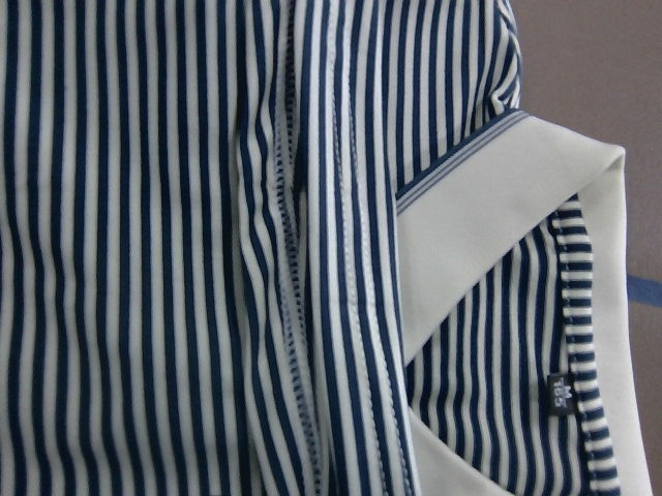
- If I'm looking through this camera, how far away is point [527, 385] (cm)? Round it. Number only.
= 17
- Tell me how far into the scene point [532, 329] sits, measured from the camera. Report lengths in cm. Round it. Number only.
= 17
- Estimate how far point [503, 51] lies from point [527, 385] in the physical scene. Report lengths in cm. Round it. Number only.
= 12
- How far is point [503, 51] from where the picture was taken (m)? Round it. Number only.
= 0.18
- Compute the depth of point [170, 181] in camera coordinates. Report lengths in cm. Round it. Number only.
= 15
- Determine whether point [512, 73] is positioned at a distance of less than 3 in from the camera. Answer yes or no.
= no
